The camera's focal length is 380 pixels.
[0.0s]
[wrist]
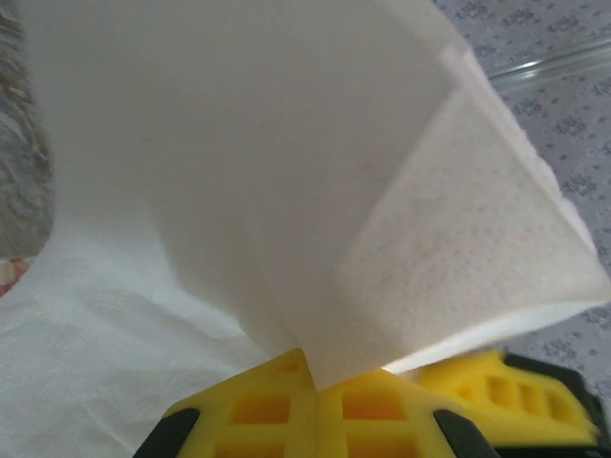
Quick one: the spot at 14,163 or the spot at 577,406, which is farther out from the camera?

spot at 14,163

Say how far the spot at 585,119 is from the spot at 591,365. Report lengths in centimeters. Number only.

43.5

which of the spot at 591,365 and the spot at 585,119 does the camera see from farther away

spot at 585,119

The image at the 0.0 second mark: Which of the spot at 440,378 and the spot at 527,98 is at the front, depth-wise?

spot at 440,378

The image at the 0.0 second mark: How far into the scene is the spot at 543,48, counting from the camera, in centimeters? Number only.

69.7

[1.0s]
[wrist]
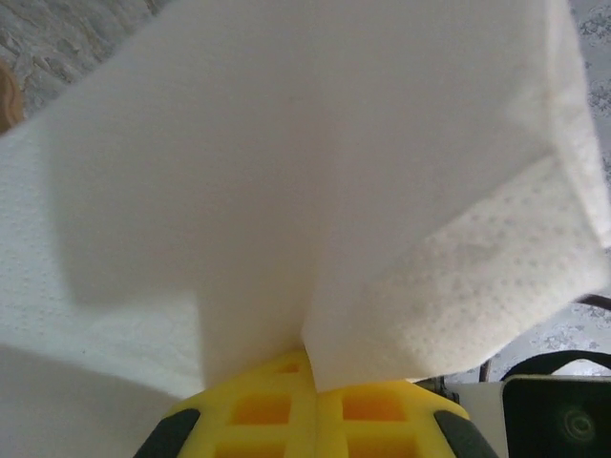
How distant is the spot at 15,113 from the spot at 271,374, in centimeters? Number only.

44.7

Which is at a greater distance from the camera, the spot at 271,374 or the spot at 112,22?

spot at 112,22

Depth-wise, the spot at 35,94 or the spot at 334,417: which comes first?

spot at 334,417

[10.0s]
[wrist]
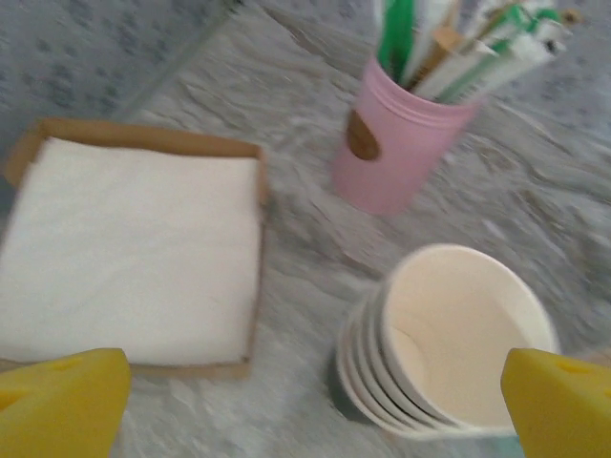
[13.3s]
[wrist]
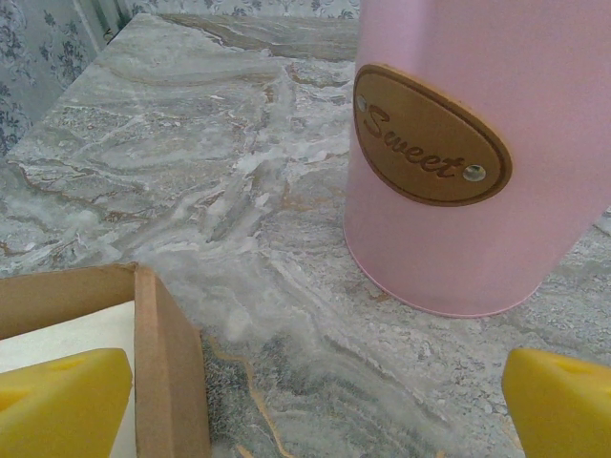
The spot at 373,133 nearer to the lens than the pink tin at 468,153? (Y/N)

N

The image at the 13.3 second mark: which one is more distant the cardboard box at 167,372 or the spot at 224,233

spot at 224,233

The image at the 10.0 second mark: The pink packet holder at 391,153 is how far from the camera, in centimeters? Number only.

34.2

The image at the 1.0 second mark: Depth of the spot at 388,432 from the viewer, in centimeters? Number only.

5.7

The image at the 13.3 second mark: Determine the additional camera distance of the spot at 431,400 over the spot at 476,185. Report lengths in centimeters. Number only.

3.9

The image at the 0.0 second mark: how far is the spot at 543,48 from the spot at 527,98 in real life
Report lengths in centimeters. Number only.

9.0

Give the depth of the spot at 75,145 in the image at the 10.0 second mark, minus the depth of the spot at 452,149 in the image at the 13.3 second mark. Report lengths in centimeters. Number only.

24.7

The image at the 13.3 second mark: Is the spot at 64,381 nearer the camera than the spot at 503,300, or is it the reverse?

spot at 64,381

